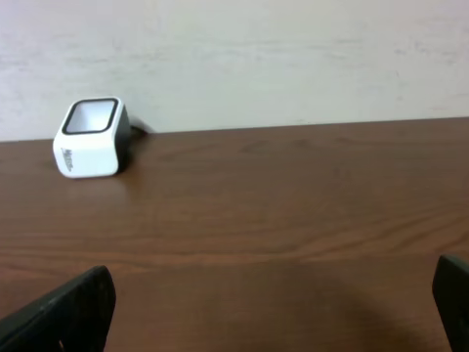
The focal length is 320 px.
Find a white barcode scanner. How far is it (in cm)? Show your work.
Location: (91, 141)
Endpoints: (54, 140), (130, 134)
Apparent size = √((130 - 54)² + (140 - 134)²) = 76 px
Actual size ≈ 10.6 cm
Distance from the camera = focal length · actual size / apparent size = 320 · 10.6 / 76 = 44.6 cm
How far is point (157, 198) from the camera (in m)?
0.411
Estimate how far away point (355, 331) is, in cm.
24.6
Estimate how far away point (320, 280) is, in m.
0.290
